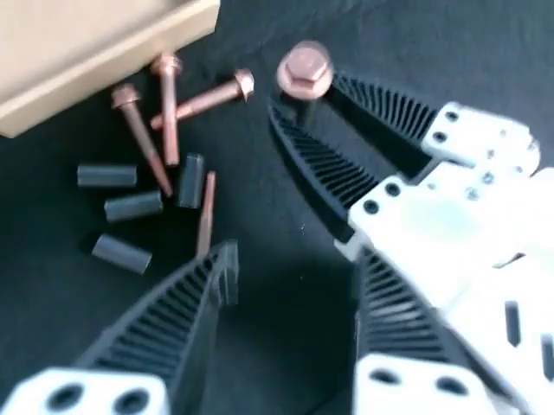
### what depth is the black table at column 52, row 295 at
~10.0 in

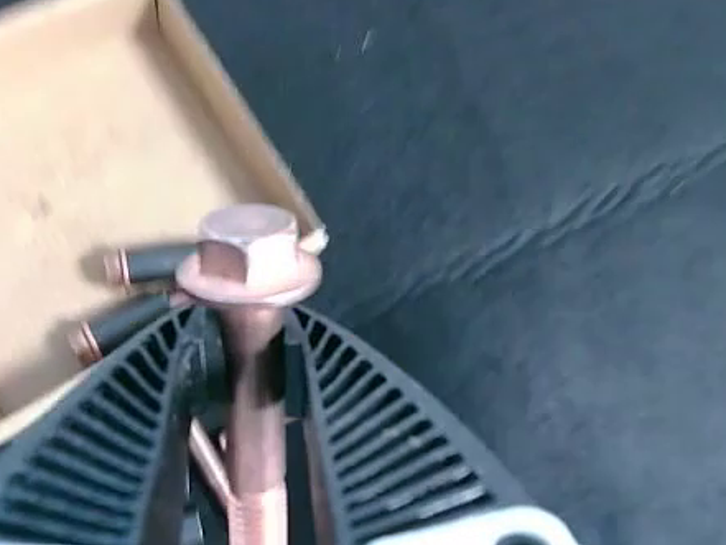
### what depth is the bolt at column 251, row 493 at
~5.6 in

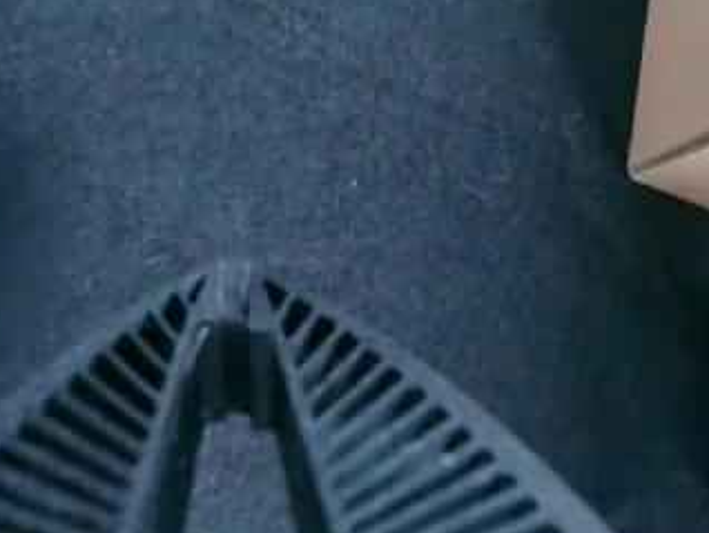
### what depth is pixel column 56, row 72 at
~7.0 in

